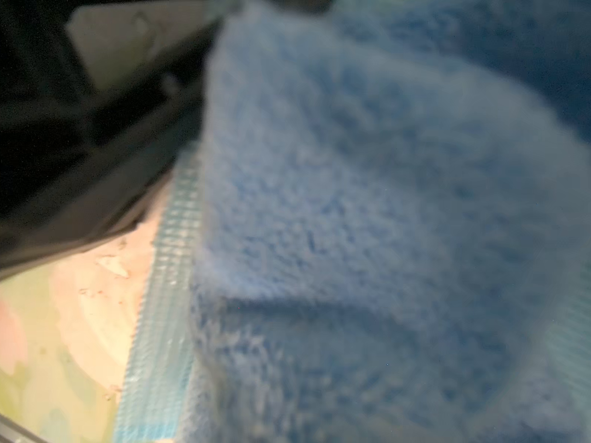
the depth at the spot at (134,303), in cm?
I'd say 9.8 cm.
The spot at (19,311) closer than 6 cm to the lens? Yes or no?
No.
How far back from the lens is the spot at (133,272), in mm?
It's 95 mm away.
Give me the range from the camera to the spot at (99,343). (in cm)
Estimated at 10.5 cm.
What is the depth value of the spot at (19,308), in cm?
It's 10.8 cm away.
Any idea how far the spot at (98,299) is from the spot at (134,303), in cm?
About 1.8 cm.
